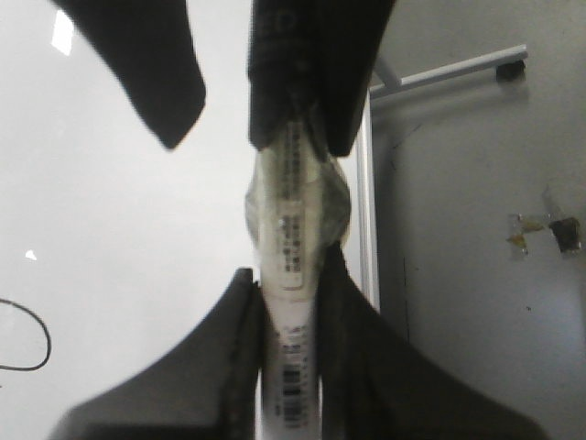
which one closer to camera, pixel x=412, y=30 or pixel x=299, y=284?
pixel x=299, y=284
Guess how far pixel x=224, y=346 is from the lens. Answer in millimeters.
82
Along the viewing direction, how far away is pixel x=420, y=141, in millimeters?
1185
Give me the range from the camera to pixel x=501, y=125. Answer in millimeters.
1088
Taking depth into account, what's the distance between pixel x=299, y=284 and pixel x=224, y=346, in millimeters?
29
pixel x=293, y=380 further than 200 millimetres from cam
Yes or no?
no
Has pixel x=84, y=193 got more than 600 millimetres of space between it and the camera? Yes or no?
no
